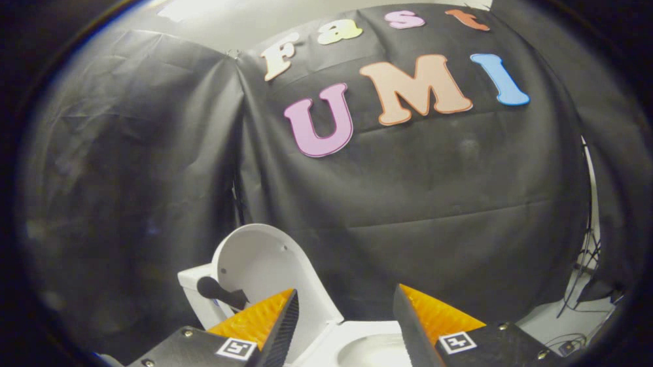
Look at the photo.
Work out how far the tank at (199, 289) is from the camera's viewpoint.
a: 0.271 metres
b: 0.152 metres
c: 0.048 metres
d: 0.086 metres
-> a: 0.271 metres
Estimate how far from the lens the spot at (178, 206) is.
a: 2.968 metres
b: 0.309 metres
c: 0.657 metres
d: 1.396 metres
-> c: 0.657 metres
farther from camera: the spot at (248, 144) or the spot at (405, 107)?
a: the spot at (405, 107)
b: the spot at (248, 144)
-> b: the spot at (248, 144)
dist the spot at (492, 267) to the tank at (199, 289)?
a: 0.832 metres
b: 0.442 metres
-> a: 0.832 metres
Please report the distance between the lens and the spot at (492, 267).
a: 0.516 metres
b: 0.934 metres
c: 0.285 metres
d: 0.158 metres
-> a: 0.516 metres
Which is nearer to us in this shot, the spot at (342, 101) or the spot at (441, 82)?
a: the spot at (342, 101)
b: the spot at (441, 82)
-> b: the spot at (441, 82)
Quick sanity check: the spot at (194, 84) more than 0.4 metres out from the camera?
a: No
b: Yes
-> b: Yes
